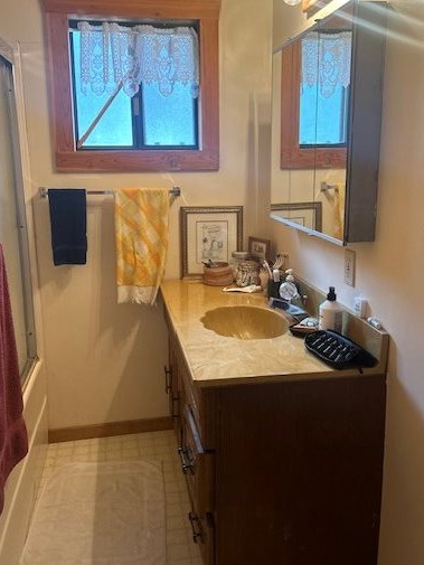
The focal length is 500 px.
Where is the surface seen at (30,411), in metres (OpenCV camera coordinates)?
(-0.78, 0.55, 2.18)

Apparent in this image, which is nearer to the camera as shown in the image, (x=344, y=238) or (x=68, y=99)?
(x=344, y=238)

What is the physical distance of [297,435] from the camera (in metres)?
1.51

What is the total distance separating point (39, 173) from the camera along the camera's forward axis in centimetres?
236

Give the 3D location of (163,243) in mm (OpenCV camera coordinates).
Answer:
(-238, -195, 2453)

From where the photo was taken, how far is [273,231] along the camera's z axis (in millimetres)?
2519

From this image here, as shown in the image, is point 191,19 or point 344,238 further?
point 191,19

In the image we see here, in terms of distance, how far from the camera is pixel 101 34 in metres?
2.23

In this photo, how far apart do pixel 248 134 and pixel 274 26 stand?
1.73 ft

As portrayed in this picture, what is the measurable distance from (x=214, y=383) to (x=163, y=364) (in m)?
1.30

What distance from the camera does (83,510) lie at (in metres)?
2.19

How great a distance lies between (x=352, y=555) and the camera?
164 cm

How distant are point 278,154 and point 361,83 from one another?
827 millimetres

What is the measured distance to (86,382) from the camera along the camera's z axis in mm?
2632

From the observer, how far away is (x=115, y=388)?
2673 millimetres

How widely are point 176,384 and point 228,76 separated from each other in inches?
59.0

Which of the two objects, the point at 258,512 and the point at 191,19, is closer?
the point at 258,512

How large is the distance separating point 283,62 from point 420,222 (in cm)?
116

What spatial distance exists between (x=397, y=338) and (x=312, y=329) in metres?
0.35

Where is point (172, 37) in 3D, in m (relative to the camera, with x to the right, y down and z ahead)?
(-0.18, -1.15, 2.29)

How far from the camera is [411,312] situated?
4.46 feet
